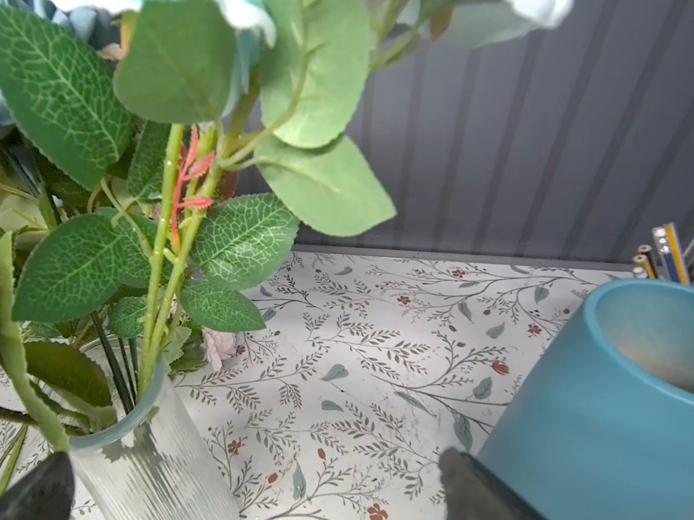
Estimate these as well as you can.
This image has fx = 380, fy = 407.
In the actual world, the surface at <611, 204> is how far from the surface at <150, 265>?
~0.571 metres
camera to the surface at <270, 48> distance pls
~0.085 metres
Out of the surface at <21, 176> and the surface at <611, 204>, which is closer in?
the surface at <21, 176>
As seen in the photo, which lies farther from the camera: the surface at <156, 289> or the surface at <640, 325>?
the surface at <640, 325>
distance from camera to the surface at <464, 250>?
~0.600 metres
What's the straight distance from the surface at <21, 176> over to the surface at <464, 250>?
~0.552 metres
